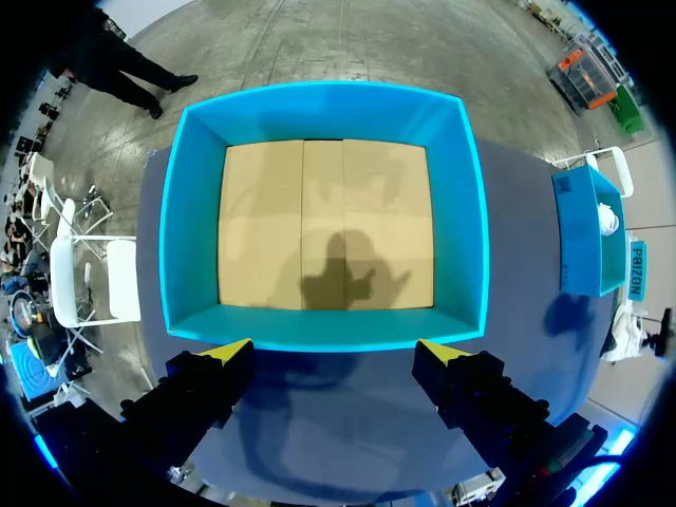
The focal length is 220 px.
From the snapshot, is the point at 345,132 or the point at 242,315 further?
the point at 345,132

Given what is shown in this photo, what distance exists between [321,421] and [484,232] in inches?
16.31

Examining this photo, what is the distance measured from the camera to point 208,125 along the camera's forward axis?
0.26m

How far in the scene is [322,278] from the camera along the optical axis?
0.34 meters

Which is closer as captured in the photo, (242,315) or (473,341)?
(242,315)

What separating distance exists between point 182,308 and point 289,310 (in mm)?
164

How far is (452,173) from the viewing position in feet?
0.86

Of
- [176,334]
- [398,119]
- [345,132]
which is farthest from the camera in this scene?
[345,132]

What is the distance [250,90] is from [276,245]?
0.765ft

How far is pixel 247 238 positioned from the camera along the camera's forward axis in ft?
1.11

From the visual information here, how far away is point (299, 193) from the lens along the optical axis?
13.32 inches

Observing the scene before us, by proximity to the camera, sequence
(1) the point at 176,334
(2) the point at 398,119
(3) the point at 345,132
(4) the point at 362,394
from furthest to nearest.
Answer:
(4) the point at 362,394 → (3) the point at 345,132 → (2) the point at 398,119 → (1) the point at 176,334

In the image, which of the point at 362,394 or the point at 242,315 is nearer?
the point at 242,315

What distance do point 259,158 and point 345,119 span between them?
15.8 centimetres

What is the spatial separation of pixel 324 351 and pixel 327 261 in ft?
0.53

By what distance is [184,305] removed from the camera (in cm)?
23.9

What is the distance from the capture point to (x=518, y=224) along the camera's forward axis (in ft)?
1.13

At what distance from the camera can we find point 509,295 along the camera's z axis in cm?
34.6

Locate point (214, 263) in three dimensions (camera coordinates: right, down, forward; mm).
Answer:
(-200, 8, 330)

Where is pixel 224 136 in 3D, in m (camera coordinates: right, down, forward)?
(-0.187, -0.205, 0.300)

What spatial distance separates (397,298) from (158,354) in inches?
19.99

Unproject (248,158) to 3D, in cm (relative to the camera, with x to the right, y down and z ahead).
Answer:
(-15.0, -17.2, 33.6)

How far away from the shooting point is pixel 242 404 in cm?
34.2
